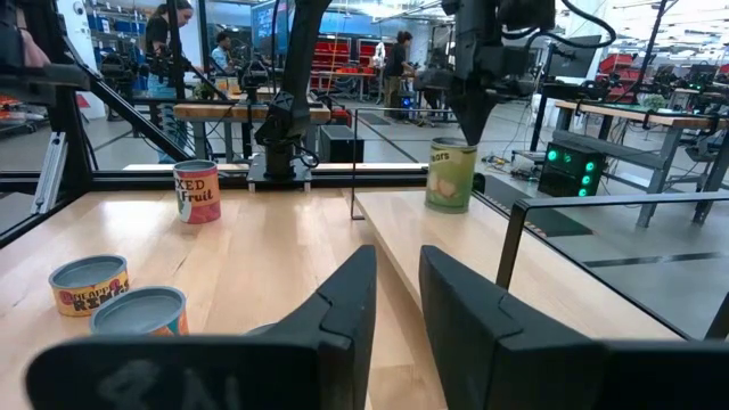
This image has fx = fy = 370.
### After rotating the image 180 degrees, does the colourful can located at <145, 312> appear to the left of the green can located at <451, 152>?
No.

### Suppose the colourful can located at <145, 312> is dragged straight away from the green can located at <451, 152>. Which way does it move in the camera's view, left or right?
Left.

